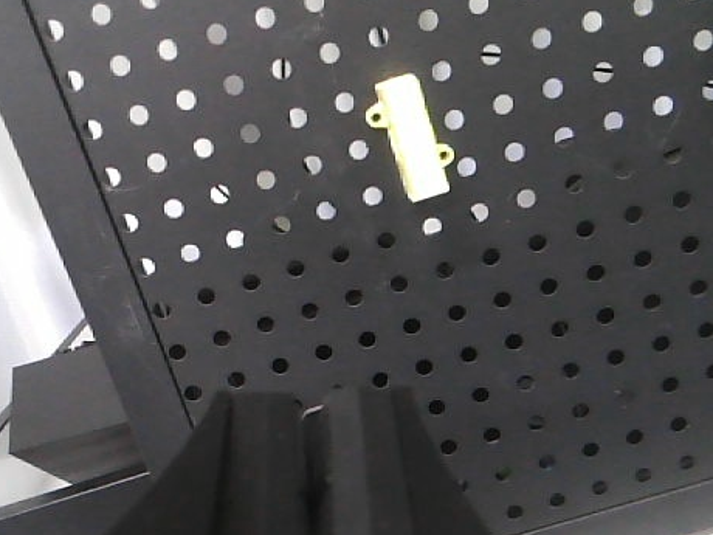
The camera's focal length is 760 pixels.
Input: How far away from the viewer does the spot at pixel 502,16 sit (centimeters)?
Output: It's roughly 23.5 centimeters from the lens.
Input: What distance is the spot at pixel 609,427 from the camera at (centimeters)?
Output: Looks like 27.6 centimeters.
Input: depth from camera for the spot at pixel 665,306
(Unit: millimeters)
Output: Approximately 265 millimeters.
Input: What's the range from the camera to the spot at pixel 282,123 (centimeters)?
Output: It's about 23.9 centimeters away.
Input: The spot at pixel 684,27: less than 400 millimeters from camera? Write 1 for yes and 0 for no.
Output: 1
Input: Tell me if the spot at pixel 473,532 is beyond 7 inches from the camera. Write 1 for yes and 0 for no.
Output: 0
